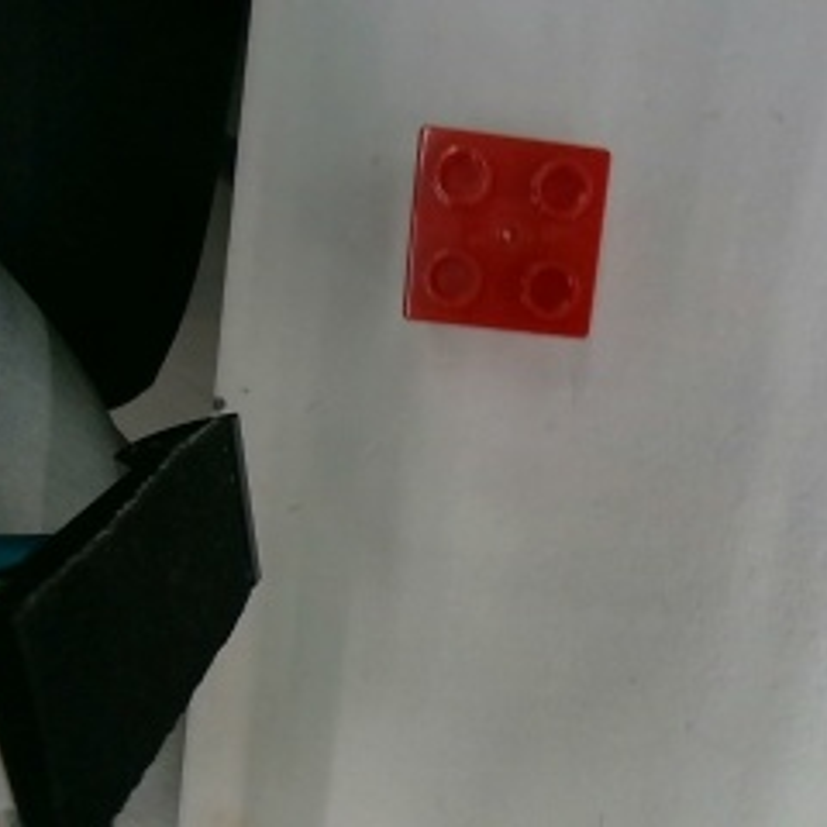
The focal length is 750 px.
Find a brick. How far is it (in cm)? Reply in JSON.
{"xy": [508, 229], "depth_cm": 11.8}
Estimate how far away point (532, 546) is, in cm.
17.6
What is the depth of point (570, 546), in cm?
17.7
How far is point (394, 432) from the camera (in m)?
0.169
